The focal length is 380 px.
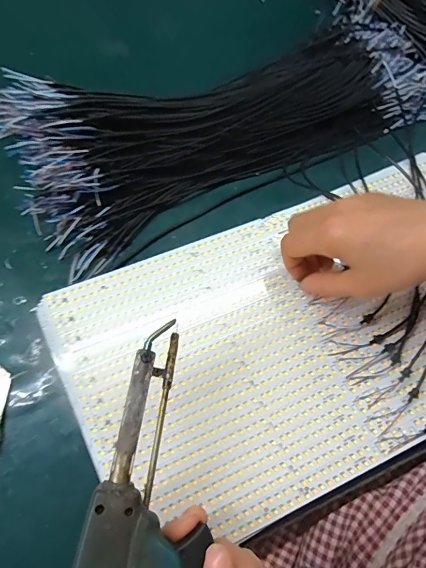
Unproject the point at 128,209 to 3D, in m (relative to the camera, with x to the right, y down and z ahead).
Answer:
(-0.081, -0.071, 0.380)

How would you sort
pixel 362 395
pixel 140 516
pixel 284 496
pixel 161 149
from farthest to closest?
pixel 161 149, pixel 362 395, pixel 284 496, pixel 140 516

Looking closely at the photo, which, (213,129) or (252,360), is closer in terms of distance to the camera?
(252,360)

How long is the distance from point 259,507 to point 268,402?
0.078m

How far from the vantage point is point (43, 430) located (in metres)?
0.321

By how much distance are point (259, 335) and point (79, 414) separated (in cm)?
15.9

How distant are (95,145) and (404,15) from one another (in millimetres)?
414

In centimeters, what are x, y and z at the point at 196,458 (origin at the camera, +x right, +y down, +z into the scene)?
(-1.3, 13.5, 28.8)

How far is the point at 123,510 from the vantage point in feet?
0.683

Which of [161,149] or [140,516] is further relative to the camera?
[161,149]

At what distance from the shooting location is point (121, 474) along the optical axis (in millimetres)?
222

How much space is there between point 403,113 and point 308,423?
0.376 meters

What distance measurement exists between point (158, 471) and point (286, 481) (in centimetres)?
9.9

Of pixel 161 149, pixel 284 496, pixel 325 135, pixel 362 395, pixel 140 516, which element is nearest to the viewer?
pixel 140 516

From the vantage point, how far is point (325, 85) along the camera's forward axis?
41.4 centimetres

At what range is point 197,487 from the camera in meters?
0.281

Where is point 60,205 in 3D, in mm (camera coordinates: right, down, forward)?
(-140, -71, 366)

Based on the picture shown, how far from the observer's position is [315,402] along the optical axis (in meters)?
0.307

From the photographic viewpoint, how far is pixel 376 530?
0.342m

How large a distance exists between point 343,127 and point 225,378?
1.013 feet

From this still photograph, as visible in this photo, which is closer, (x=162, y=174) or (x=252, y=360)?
(x=252, y=360)

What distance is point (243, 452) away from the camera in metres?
0.291

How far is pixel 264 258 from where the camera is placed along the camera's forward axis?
1.160ft
